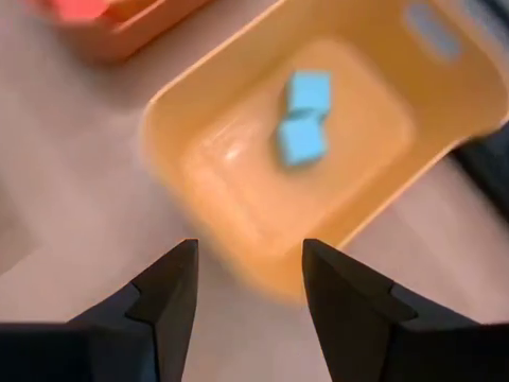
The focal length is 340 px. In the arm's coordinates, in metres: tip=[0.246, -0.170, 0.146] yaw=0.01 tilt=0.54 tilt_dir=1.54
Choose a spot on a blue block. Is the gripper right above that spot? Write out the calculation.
Blue block: pixel (302, 141)
Going straight down, the gripper lands at: (234, 254)
Error right in the picture ≈ 0.051 m
Error up in the picture ≈ 0.077 m
Picture right, in the arm's axes = (cos(yaw), sin(yaw)) = (cos(0.01), sin(0.01)) = (1.000, 0.010)
Picture up, in the arm's axes = (-sin(yaw), cos(yaw)) = (-0.010, 1.000)
Move = error right × picture right + error up × picture up = 0.051 × (1.000, 0.010) + 0.077 × (-0.010, 1.000) = (0.050, 0.078) m
Target = tip + move = (0.246, -0.170) + (0.050, 0.078) = (0.296, -0.092) m
Length of the move = √(0.050² + 0.078²) = 0.093 m
Lined up (within 0.02 m)? 0.093 ≥ 0.02, so no
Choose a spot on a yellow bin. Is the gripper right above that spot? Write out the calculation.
Yellow bin: pixel (426, 94)
Going straight down, the gripper lands at: (234, 254)
Error right in the picture ≈ 0.144 m
Error up in the picture ≈ 0.115 m
Picture right, in the arm's axes = (cos(yaw), sin(yaw)) = (cos(0.01), sin(0.01)) = (1.000, 0.010)
Picture up, in the arm's axes = (-sin(yaw), cos(yaw)) = (-0.010, 1.000)
Move = error right × picture right + error up × picture up = 0.144 × (1.000, 0.010) + 0.115 × (-0.010, 1.000) = (0.143, 0.116) m
Target = tip + move = (0.246, -0.170) + (0.143, 0.116) = (0.389, -0.054) m
Length of the move = √(0.143² + 0.116²) = 0.184 m
Lined up (within 0.02 m)? 0.184 ≥ 0.02, so no
